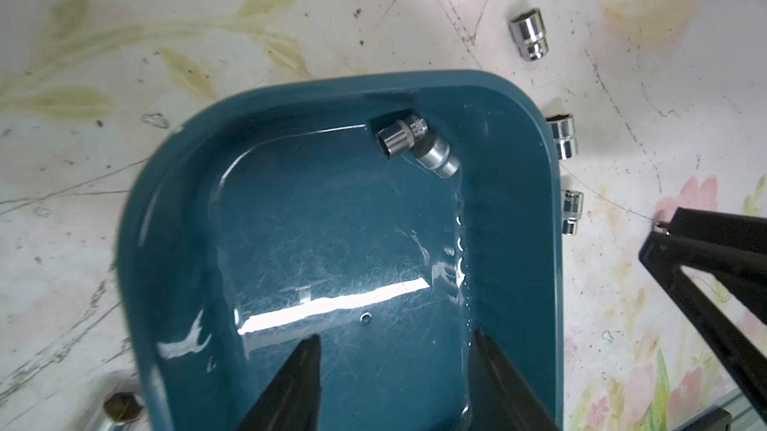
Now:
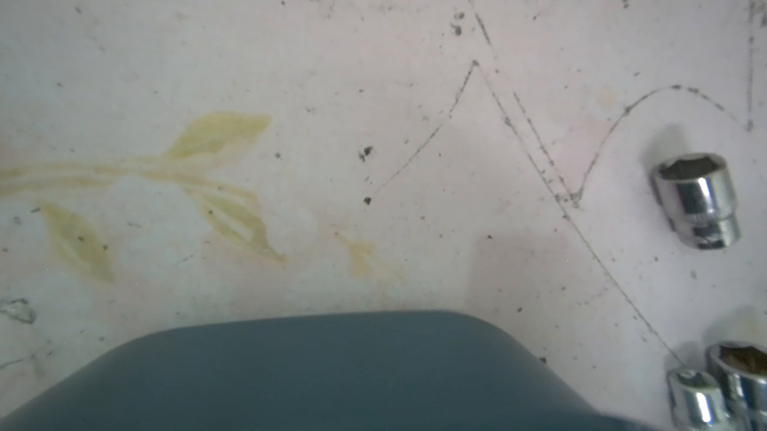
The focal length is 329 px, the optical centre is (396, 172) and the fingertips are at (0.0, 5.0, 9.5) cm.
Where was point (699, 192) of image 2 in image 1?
[527, 27]
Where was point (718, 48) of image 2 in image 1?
out of view
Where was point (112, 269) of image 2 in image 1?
[214, 91]
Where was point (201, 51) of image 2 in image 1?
out of view
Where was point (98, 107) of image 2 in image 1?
out of view
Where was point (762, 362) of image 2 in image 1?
[560, 117]
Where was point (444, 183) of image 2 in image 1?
[402, 31]
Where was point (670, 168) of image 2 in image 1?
[517, 18]
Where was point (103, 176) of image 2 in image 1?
[198, 30]
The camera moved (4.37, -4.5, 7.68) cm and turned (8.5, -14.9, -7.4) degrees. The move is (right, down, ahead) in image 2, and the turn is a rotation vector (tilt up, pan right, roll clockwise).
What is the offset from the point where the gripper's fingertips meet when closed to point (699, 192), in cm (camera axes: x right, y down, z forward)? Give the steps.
Same point in image 1: (527, 27)
Lens distortion: small, but non-square pixels can throw off triangulation
Depth ≈ 9.9 cm
Right of the camera = (x − centre x) × depth ÷ focal length = (699 − 396) × 9.9 ÷ 329 = 9.1 cm
Down from the camera = (y − centre y) × depth ÷ focal length = (192 − 172) × 9.9 ÷ 329 = 0.6 cm
Offset = (right, down, depth) − fingertips = (9.1, 0.6, 9.9) − (0.0, 5.0, 9.5) = (9.1, -4.4, 0.4) cm
Would the fingertips close on that exact spot? no
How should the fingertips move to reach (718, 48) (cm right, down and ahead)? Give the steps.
Same point in image 1: out of view, so can't triangulate
Depth ≈ 11.7 cm
Right of the camera ≈ 11.5 cm
Down from the camera ≈ -4.2 cm
Offset = (right, down, depth) − fingertips = (11.5, -4.2, 11.7) − (0.0, 5.0, 9.5) = (11.5, -9.2, 2.2) cm
Would the fingertips close on that exact spot? no
